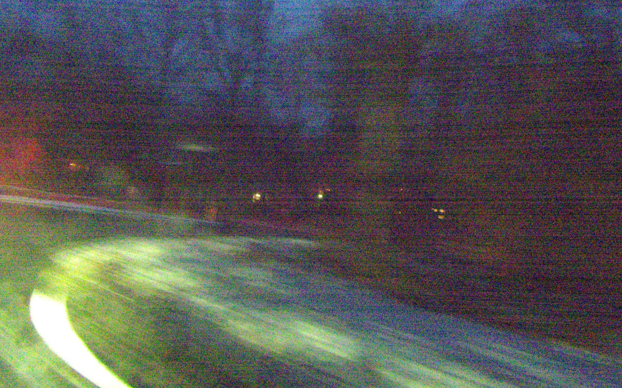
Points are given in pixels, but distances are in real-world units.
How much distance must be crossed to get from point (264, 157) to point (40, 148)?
17914 mm

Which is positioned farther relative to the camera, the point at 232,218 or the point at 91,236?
the point at 232,218

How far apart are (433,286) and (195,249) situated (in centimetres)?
502

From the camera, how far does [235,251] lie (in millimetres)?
7482

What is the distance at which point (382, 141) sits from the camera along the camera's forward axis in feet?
21.5

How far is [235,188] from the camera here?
29489 millimetres

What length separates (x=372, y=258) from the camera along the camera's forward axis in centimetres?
653

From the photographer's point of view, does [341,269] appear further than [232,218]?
No

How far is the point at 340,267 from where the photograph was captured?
677 centimetres

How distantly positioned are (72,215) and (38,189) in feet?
59.9

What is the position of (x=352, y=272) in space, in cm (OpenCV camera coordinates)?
(79, 141, 651)

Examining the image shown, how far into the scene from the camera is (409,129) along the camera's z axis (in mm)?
5977

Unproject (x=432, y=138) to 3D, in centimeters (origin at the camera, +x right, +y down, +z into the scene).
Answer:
(233, -102, 674)

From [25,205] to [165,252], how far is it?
13.2 metres

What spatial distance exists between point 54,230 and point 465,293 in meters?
10.3

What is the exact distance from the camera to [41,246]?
7.10 meters

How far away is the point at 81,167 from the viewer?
1216 inches

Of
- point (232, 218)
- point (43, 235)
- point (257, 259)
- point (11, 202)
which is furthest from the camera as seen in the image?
point (232, 218)

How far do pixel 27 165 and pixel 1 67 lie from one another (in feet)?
27.0

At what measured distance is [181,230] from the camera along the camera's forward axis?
48.3ft

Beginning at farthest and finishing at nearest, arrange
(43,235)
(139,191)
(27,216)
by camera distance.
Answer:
(139,191) > (27,216) > (43,235)

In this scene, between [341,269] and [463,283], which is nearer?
[341,269]

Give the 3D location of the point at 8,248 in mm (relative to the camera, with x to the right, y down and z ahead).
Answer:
(-5643, 984, 6511)
